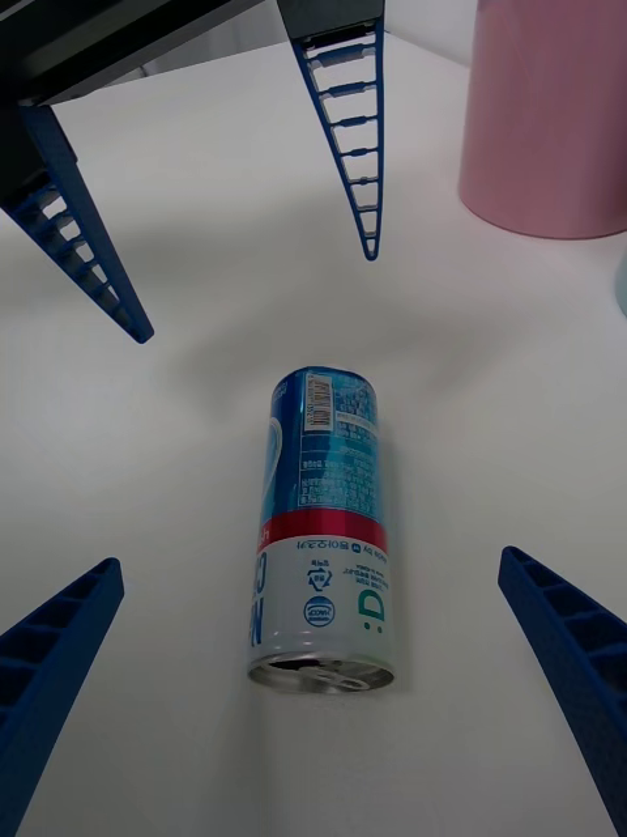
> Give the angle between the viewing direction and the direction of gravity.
40 deg
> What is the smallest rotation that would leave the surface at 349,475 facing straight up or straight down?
27 deg
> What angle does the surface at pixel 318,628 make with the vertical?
84 deg
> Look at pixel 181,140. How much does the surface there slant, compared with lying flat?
0 deg
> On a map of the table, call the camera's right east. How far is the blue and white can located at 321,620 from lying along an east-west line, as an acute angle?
88 deg
